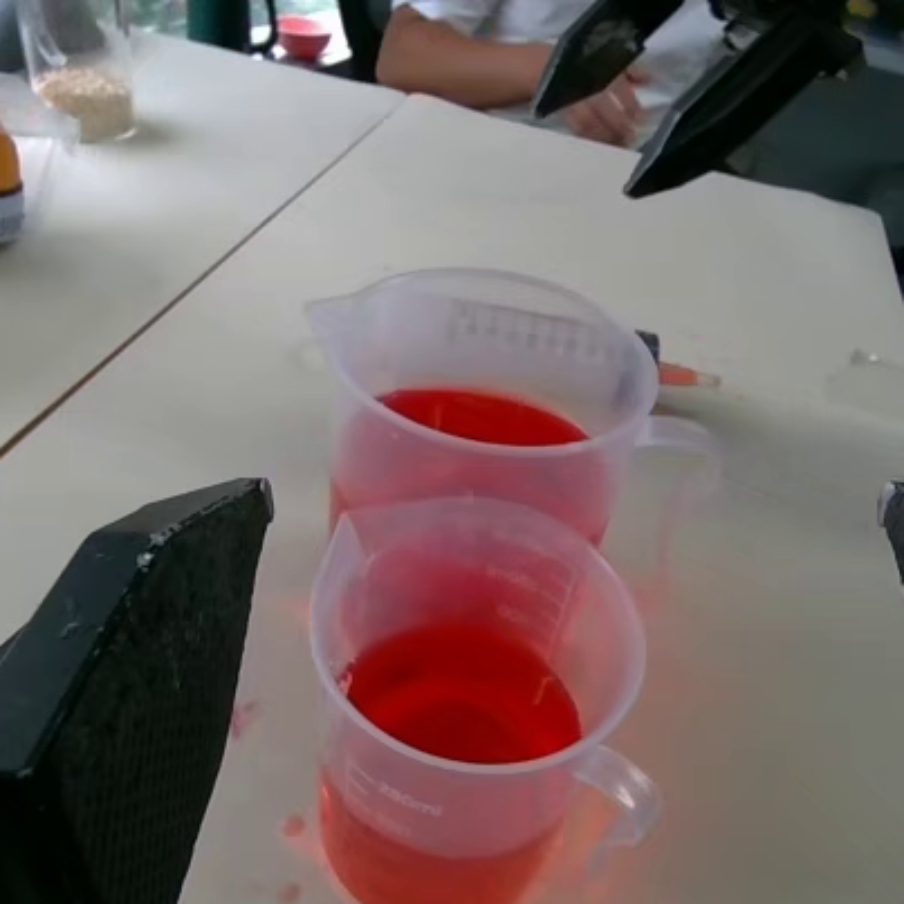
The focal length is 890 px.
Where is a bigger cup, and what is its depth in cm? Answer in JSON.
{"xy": [434, 840], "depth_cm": 19.6}
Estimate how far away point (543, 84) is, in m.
0.322
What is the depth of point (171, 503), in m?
0.088
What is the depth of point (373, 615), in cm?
22.9
